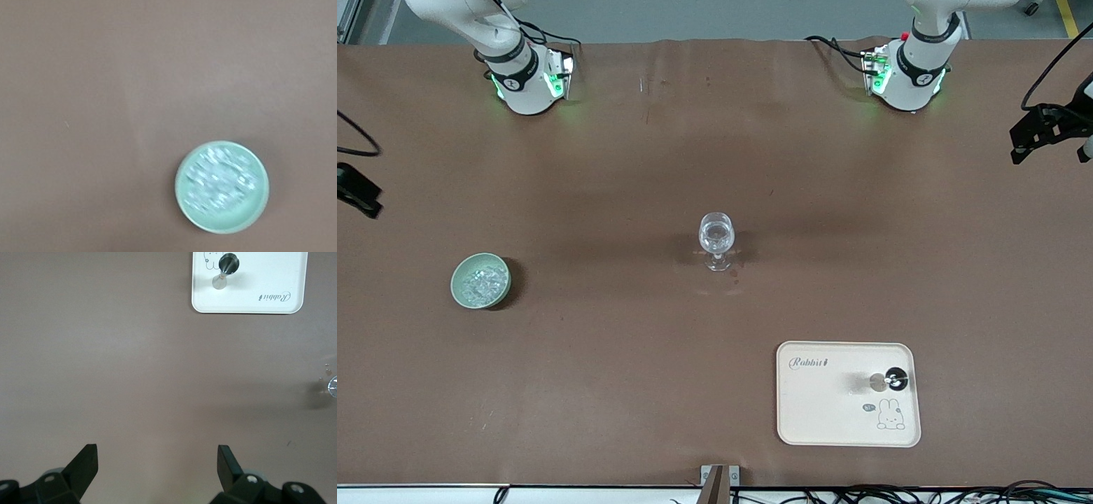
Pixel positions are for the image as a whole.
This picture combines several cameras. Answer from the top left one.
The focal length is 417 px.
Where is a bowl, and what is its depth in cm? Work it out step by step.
Position in the image: (187, 204)
Endpoints: (188, 154), (255, 220)
Size in the image = √((255 - 188)² + (220 - 154)²) = 94 px
Actual size ≈ 13.9 cm
Distance = focal length · actual size / size in the image = 417 · 13.9 / 94 = 61.7 cm
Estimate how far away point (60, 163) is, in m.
0.64
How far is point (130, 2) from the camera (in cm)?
63.4
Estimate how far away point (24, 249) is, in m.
0.64
